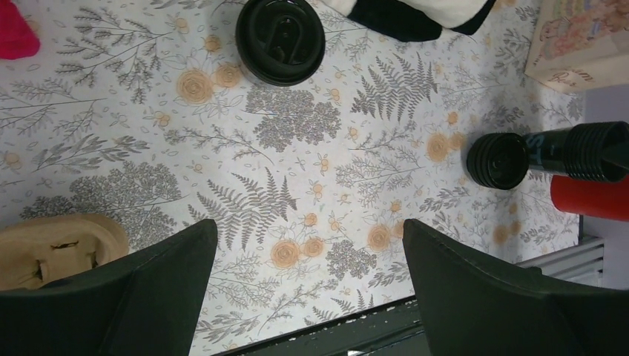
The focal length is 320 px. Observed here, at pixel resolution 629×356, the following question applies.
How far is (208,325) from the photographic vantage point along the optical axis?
0.403 meters

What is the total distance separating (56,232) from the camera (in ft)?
0.890

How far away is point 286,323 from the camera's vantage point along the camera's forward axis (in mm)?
442

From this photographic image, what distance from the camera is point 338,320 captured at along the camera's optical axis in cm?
47.3

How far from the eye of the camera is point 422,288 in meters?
0.124

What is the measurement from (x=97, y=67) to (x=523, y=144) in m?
0.590

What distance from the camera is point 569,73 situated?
539mm

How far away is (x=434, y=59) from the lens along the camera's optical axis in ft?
1.612

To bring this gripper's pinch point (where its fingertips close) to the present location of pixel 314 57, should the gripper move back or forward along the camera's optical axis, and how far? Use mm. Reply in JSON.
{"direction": "forward", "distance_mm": 160}

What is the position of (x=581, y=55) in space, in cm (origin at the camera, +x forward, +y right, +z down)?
(49.0, 41.2, -19.6)

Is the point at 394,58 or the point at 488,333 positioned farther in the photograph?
the point at 394,58

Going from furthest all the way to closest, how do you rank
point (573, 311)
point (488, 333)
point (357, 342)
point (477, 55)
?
1. point (477, 55)
2. point (357, 342)
3. point (488, 333)
4. point (573, 311)

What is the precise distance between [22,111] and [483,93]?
0.622m

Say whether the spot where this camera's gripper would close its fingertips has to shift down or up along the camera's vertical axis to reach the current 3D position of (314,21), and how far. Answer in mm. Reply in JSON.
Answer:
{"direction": "up", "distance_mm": 172}

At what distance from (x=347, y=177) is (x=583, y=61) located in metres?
0.418

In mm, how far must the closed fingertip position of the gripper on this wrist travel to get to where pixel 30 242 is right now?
270

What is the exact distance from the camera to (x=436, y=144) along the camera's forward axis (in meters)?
0.508

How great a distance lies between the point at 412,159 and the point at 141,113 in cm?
37.4

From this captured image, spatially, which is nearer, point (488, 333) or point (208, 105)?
point (488, 333)

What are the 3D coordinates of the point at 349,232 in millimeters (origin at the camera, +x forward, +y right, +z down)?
(465, 49, 74)

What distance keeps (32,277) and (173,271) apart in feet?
0.984

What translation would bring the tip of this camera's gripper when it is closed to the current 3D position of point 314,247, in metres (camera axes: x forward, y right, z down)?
(0.297, 0.000, 0.073)

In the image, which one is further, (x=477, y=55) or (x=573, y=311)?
(x=477, y=55)

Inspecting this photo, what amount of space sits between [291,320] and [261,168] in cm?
21.6

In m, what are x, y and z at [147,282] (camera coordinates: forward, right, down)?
(0.087, -0.046, 0.028)

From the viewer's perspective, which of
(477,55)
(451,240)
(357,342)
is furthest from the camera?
(477,55)

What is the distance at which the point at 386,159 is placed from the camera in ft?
1.562
